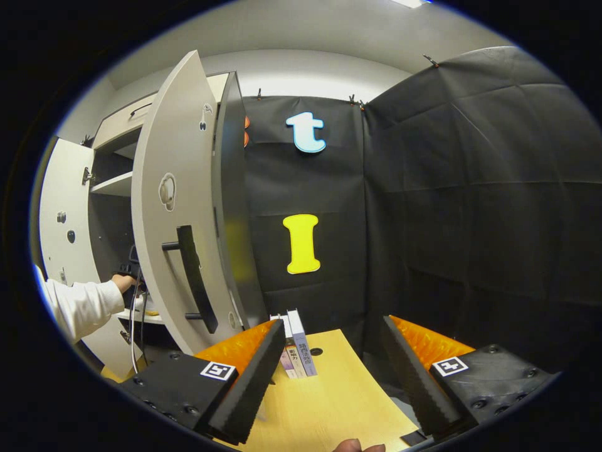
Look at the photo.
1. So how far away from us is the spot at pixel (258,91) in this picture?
roughly 0.916 m
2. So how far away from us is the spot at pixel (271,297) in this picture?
roughly 0.980 m
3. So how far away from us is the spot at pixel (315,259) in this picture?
roughly 1.023 m
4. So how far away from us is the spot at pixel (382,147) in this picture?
roughly 0.894 m
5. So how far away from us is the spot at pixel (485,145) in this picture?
roughly 0.363 m
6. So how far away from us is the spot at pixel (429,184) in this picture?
roughly 0.630 m
